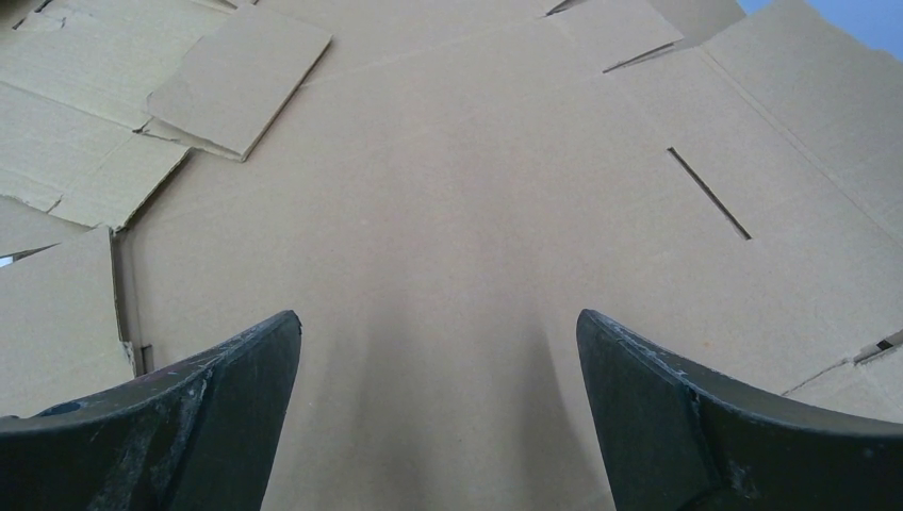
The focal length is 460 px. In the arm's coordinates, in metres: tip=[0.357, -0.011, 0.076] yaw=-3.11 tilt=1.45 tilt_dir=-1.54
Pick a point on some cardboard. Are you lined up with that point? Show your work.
Cardboard: at (230, 87)
Going straight down, the gripper lands at: (442, 362)
Offset right in the picture ≈ -0.113 m
Offset up in the picture ≈ 0.146 m
Picture right, in the arm's axes = (cos(yaw), sin(yaw)) = (cos(-3.11), sin(-3.11)) = (-1.000, -0.032)
Picture up, in the arm's axes = (-sin(yaw), cos(yaw)) = (0.032, -1.000)
Move = offset right × picture right + offset up × picture up = -0.113 × (-1.000, -0.032) + 0.146 × (0.032, -1.000) = (0.118, -0.142) m
Target = tip + move = (0.357, -0.011) + (0.118, -0.142) = (0.475, -0.153) m
Distance to move = √(0.118² + (-0.142)²) = 0.185 m
Lined up (within 0.02 m)? 0.185 ≥ 0.02, so no
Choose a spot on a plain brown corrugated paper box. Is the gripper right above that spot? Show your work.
Plain brown corrugated paper box: at (462, 199)
Going straight down, the gripper lands at: (442, 362)
Offset right in the picture ≈ 0.009 m
Offset up in the picture ≈ 0.079 m
Picture right, in the arm's axes = (cos(yaw), sin(yaw)) = (cos(-3.11), sin(-3.11)) = (-1.000, -0.032)
Picture up, in the arm's axes = (-sin(yaw), cos(yaw)) = (0.032, -1.000)
Move = offset right × picture right + offset up × picture up = 0.009 × (-1.000, -0.032) + 0.079 × (0.032, -1.000) = (-0.006, -0.079) m
Target = tip + move = (0.357, -0.011) + (-0.006, -0.079) = (0.351, -0.090) m
Distance to move = √((-0.006)² + (-0.079)²) = 0.079 m
Lined up (within 0.02 m)? 0.079 ≥ 0.02, so no
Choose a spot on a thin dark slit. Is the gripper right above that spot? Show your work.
Thin dark slit: at (701, 183)
Going straight down, the gripper lands at: (442, 362)
Offset right in the picture ≈ 0.128 m
Offset up in the picture ≈ 0.090 m
Picture right, in the arm's axes = (cos(yaw), sin(yaw)) = (cos(-3.11), sin(-3.11)) = (-1.000, -0.032)
Picture up, in the arm's axes = (-sin(yaw), cos(yaw)) = (0.032, -1.000)
Move = offset right × picture right + offset up × picture up = 0.128 × (-1.000, -0.032) + 0.090 × (0.032, -1.000) = (-0.125, -0.094) m
Target = tip + move = (0.357, -0.011) + (-0.125, -0.094) = (0.232, -0.105) m
Distance to move = √((-0.125)² + (-0.094)²) = 0.156 m
Lined up (within 0.02 m)? 0.156 ≥ 0.02, so no
